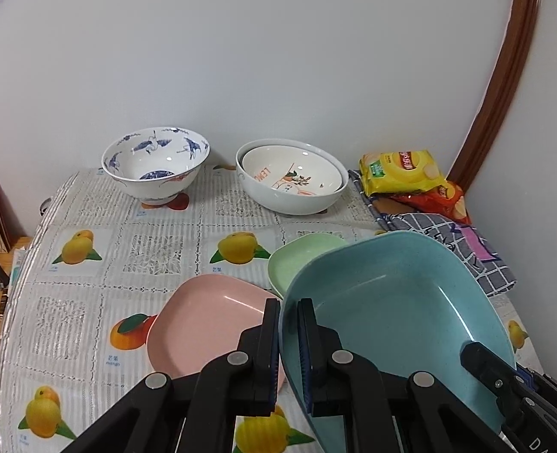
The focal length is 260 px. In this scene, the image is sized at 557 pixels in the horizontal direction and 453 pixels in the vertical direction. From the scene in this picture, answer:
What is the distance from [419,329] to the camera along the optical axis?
0.139 metres

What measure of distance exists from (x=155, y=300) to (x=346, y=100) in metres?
0.491

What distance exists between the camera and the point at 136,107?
40.7cm

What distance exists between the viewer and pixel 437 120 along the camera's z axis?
541 millimetres

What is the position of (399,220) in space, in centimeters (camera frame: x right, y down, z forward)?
(20.8, -1.2, 42.2)

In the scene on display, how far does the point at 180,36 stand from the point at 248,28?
0.383ft

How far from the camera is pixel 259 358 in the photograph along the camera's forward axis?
76 mm

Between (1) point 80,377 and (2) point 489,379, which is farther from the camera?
(1) point 80,377

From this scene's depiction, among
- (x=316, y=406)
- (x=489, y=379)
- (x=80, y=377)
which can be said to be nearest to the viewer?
(x=316, y=406)

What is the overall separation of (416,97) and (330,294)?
56.4 centimetres

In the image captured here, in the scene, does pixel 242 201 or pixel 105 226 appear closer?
pixel 105 226

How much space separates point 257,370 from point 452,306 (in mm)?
145

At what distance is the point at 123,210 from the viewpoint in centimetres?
37.9

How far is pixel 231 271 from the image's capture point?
334 mm

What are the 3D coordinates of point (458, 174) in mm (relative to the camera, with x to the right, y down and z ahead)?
(523, -159, 633)

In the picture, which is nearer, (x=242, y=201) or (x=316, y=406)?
(x=316, y=406)

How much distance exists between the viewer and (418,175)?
475 mm

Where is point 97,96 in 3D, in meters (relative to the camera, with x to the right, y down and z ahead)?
(-0.341, -0.248, 0.366)

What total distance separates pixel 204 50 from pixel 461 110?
62.4 centimetres

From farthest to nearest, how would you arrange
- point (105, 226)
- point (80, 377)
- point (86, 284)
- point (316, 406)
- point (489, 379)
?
point (105, 226) → point (86, 284) → point (80, 377) → point (489, 379) → point (316, 406)

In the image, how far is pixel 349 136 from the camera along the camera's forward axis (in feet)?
1.779

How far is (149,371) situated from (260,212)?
29.6 centimetres

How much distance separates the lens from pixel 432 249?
157 millimetres
